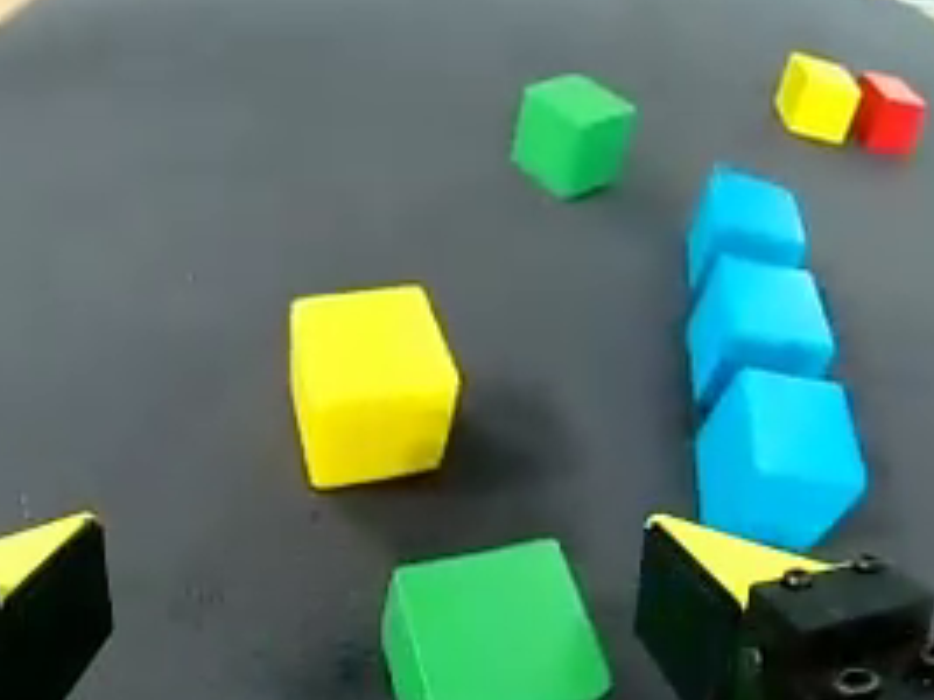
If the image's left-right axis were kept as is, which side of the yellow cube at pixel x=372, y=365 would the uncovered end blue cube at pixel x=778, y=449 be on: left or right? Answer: right
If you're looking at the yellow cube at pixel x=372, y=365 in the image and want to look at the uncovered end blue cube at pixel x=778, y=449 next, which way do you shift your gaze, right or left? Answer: right
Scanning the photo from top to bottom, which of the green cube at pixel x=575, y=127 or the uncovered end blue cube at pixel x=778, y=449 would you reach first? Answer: the green cube
